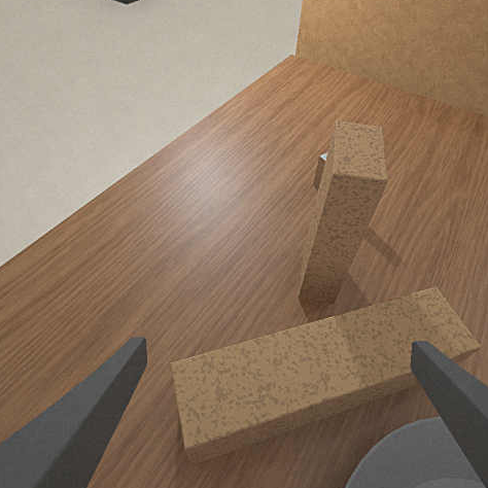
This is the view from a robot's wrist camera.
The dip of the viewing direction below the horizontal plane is 52 deg.
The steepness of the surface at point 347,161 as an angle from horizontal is 0 deg.
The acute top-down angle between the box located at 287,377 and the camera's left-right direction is 17 deg.
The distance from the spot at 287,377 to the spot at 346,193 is 11.5 centimetres.
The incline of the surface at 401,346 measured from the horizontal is 0 deg.
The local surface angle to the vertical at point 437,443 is 51 deg.
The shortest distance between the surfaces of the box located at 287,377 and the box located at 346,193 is 3.0 centimetres.
